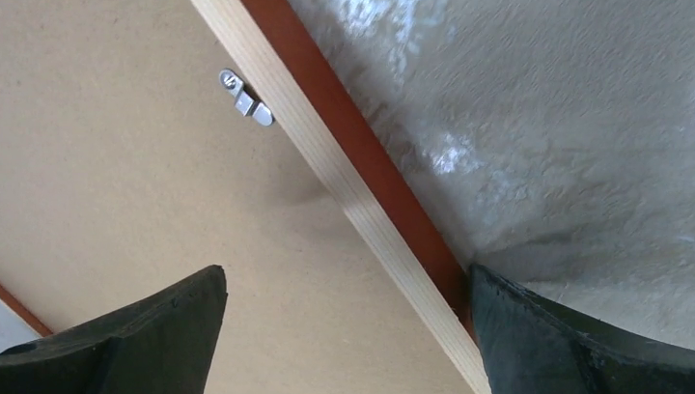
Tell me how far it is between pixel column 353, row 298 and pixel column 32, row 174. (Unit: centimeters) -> ~21.2 centimeters
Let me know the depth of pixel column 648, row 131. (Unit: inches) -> ~4.0 inches
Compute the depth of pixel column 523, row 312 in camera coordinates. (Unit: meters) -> ~0.098 meters
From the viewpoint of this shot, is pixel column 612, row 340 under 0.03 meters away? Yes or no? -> no
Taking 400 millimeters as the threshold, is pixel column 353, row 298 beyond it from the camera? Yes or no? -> no
